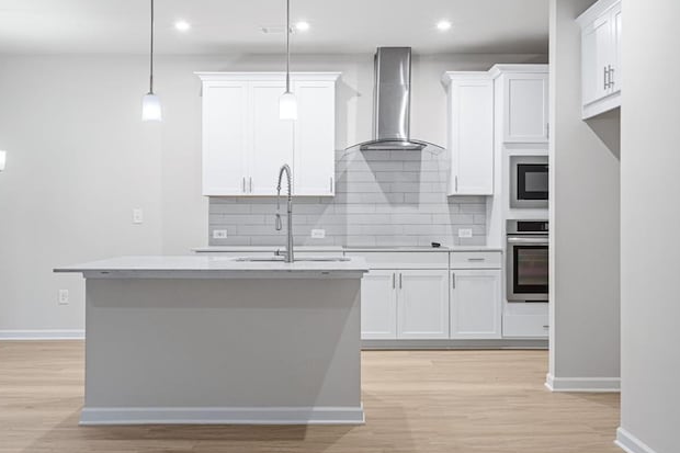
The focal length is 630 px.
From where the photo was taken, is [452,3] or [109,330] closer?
[109,330]

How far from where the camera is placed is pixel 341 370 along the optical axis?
338cm

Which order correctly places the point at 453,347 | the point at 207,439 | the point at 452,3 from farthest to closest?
1. the point at 453,347
2. the point at 452,3
3. the point at 207,439

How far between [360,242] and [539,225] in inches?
63.3

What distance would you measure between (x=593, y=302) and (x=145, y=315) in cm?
280

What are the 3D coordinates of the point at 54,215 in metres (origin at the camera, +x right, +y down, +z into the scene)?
(-2.69, -0.10, 5.93)

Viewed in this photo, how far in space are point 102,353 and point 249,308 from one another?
2.68ft

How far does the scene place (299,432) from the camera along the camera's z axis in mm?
3216

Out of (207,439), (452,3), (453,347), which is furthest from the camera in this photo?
(453,347)

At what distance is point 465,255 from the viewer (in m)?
5.39

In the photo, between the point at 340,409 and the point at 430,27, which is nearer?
the point at 340,409

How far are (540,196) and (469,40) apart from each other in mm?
1493

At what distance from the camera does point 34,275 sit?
19.5 feet

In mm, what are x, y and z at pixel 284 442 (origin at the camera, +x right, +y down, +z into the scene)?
(-270, 1053, 3076)

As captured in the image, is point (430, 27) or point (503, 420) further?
point (430, 27)

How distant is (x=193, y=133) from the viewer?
19.5ft

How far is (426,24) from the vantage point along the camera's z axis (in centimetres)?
508

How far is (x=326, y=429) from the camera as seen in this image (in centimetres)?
326

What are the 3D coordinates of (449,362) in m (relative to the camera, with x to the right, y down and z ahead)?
(0.85, 1.06, 4.93)

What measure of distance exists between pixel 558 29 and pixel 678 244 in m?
2.08

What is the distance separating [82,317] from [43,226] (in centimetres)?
93

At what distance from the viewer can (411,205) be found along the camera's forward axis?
5928 millimetres

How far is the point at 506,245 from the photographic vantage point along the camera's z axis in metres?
5.40
